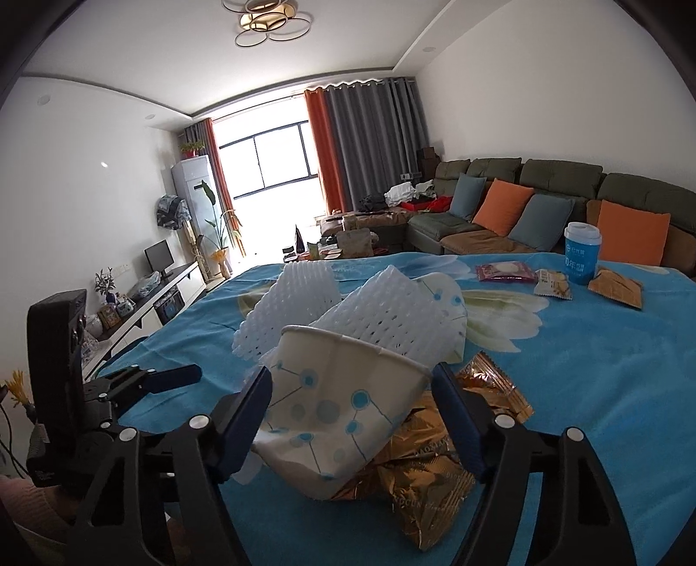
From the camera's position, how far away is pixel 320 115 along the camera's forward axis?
302.9 centimetres

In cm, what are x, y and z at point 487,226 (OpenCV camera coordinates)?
(95.4, -52.6, 164.7)

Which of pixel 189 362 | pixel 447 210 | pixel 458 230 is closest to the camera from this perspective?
pixel 189 362

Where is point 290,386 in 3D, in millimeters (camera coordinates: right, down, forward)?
(-29, 40, 121)

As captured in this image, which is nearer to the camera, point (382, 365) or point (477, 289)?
point (382, 365)

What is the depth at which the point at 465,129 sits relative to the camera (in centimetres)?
227.2

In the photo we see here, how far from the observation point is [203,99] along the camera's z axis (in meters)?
2.237

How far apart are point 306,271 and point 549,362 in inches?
9.52

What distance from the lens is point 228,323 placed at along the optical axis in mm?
351

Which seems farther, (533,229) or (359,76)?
(359,76)

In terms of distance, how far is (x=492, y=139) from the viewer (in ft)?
6.176

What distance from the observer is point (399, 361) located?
110 mm

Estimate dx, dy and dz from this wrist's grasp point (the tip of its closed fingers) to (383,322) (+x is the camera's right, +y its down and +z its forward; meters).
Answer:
(0.018, -0.024, 0.027)

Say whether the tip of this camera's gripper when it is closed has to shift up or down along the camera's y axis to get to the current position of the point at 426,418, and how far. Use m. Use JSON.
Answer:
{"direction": "down", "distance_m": 0.028}

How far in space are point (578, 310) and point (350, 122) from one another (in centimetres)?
381.1

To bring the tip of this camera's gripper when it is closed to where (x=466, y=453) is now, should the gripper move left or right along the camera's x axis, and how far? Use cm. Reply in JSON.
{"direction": "right", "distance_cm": 3.6}

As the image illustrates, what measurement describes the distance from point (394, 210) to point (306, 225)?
1852mm

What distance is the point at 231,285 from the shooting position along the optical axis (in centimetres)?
49.6

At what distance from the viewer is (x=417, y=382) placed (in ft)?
0.345

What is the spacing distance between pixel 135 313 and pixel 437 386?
2227mm

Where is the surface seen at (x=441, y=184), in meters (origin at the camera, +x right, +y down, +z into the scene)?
(1.001, -1.301, 2.644)

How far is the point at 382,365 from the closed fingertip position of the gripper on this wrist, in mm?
24

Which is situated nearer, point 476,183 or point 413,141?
point 476,183

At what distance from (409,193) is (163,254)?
111.64 inches

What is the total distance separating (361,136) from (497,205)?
8.187 feet

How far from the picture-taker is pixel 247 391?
0.089m

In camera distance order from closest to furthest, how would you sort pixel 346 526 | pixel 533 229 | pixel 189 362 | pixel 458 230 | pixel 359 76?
1. pixel 346 526
2. pixel 189 362
3. pixel 533 229
4. pixel 458 230
5. pixel 359 76
